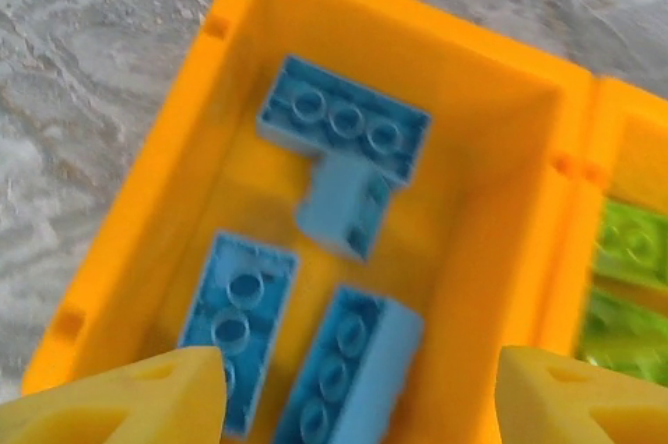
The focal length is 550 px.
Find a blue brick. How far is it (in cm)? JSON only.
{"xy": [350, 383], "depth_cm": 18.7}
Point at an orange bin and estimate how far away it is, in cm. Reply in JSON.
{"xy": [471, 236], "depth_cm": 20.5}
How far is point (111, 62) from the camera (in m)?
0.230
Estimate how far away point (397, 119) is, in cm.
21.8
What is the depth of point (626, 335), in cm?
21.8
